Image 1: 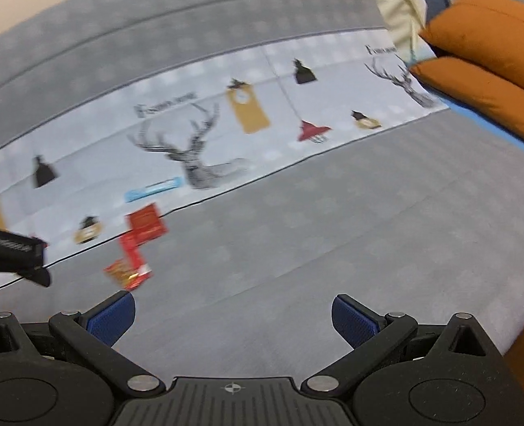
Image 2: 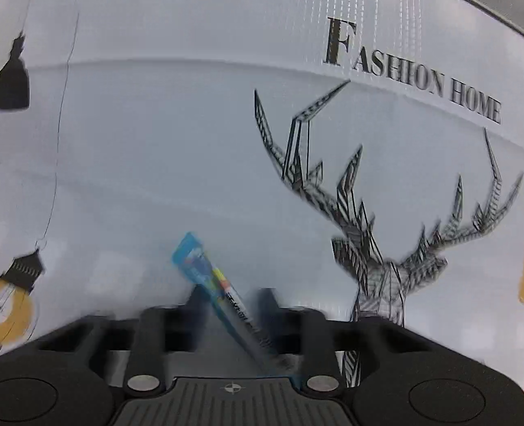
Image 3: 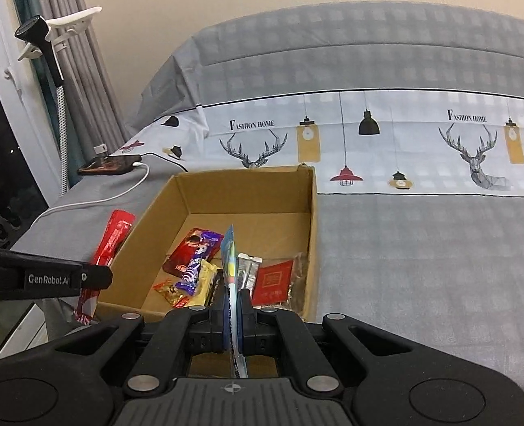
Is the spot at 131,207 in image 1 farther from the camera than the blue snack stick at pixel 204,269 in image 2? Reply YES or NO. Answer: YES
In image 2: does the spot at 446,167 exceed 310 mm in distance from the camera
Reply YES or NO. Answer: NO
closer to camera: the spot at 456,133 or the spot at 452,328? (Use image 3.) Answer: the spot at 452,328
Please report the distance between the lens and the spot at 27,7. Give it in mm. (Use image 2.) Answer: 152 mm
